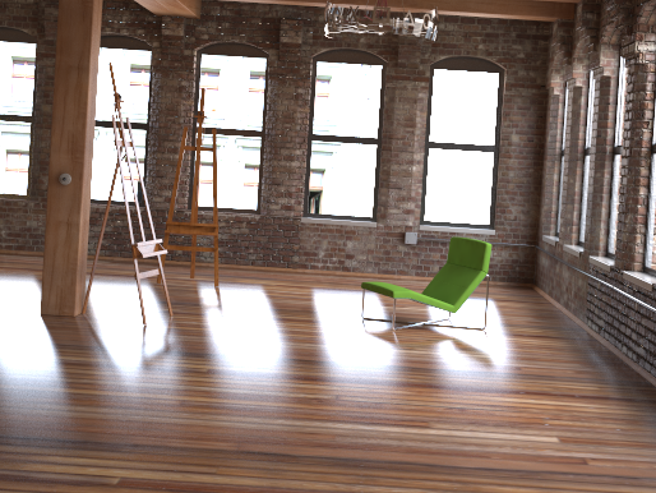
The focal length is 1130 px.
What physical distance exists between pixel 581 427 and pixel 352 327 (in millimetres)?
3568

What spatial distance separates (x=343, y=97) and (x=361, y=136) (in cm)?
54

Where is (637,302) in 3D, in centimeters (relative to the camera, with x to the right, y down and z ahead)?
(236, 42, 857)

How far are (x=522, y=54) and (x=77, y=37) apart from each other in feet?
21.2

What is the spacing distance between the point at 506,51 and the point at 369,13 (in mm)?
6804

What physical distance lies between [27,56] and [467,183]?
19.1 feet

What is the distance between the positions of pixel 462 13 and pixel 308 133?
294cm

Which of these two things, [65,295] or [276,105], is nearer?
[65,295]

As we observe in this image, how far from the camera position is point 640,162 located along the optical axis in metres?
9.13

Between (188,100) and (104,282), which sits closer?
(104,282)

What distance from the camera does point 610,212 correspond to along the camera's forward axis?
1057 cm

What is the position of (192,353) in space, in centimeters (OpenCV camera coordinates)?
(-97, 76, 817)

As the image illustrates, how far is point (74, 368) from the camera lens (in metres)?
7.38

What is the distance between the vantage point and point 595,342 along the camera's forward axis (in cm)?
982

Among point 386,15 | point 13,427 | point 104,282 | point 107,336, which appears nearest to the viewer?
point 13,427

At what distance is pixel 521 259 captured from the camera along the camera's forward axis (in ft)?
46.5

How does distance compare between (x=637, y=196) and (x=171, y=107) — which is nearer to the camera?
(x=637, y=196)

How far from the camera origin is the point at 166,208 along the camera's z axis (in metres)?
14.3

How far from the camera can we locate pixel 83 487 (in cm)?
488

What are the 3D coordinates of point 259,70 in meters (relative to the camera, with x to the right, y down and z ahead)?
(-0.87, -2.23, 14.30)

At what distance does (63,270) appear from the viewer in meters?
9.49

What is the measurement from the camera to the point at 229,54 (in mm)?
14262

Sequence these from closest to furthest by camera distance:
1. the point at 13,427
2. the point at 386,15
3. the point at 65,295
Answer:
the point at 13,427
the point at 386,15
the point at 65,295
